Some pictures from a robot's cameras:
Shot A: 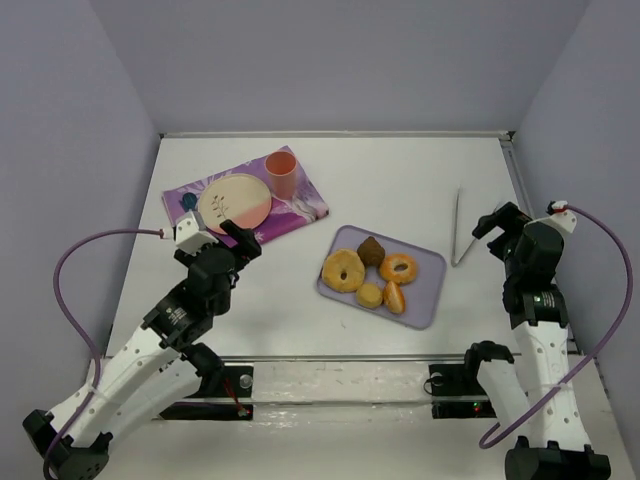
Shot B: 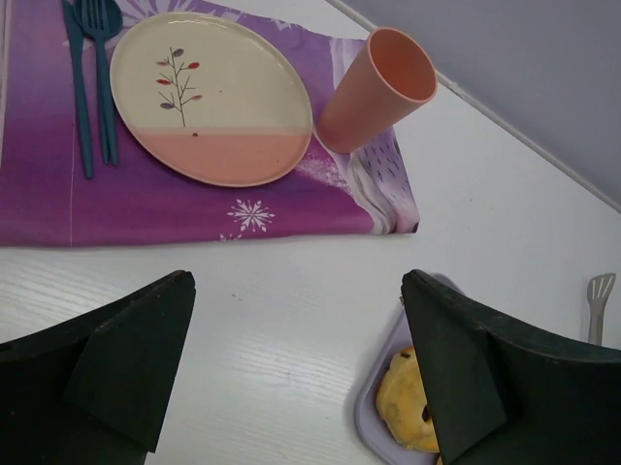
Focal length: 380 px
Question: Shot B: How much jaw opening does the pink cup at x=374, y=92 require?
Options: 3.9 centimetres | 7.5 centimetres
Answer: 7.5 centimetres

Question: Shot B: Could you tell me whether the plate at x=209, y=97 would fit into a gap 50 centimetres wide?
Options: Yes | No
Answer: Yes

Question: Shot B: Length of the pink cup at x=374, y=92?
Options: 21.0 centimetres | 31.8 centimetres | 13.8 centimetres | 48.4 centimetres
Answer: 13.8 centimetres

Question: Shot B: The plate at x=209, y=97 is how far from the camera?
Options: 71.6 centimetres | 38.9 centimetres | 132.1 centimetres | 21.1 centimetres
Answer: 38.9 centimetres

